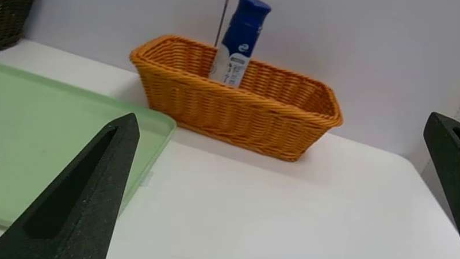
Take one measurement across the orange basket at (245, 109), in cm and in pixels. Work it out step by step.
Physical size ≈ 25.9 cm
Opposite edges: (135, 67), (329, 129)
Apparent size = √((329 - 135)² + (129 - 67)²) = 204 px
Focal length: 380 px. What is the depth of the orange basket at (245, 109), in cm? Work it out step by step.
Distance from the camera = focal length · physical size / apparent size = 380 · 25.9 / 204 = 48.2 cm
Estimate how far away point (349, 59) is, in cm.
64.7
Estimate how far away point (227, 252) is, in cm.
33.1
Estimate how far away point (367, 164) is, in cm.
62.8
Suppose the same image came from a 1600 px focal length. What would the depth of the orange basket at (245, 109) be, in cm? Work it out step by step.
Distance from the camera = focal length · physical size / apparent size = 1600 · 25.9 / 204 = 203.1 cm
